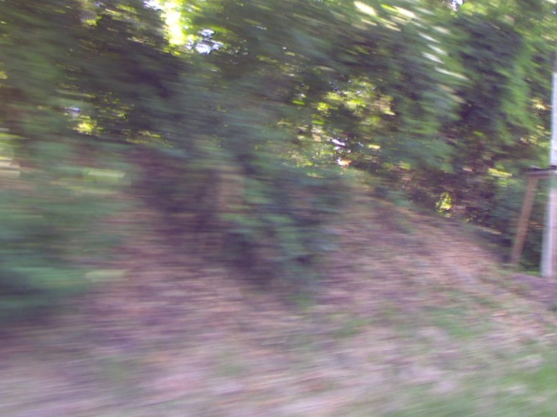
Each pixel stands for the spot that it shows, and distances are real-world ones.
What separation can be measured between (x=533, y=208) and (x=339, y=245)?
11.7ft

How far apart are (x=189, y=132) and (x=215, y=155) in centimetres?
51

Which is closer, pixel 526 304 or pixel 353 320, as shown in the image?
pixel 353 320

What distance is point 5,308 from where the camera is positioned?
368 centimetres

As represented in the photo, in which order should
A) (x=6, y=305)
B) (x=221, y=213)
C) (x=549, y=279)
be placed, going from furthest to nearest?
(x=549, y=279), (x=221, y=213), (x=6, y=305)

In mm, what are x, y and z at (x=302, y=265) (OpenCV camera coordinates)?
(187, 450, 5820)

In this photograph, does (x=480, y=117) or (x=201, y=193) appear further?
(x=480, y=117)

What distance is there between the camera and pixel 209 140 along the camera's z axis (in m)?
5.79

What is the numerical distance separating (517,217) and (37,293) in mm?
6629

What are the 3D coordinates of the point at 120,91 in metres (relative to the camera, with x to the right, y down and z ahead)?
(-1.65, -1.18, 7.40)

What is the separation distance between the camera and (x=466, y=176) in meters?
11.9

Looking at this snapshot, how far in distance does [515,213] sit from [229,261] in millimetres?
4714

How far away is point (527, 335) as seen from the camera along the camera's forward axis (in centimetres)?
622

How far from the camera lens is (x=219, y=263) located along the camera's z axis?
549 centimetres

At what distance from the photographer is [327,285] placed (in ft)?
19.1

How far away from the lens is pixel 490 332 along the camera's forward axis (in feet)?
20.3

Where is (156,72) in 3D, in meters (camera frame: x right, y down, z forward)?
(-1.33, -1.41, 7.65)

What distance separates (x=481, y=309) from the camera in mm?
6553

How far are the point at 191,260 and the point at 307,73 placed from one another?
162 inches

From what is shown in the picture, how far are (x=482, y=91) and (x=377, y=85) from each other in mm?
1420

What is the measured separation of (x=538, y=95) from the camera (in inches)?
397

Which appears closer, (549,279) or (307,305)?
(307,305)

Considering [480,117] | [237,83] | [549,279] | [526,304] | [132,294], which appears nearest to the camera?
[132,294]
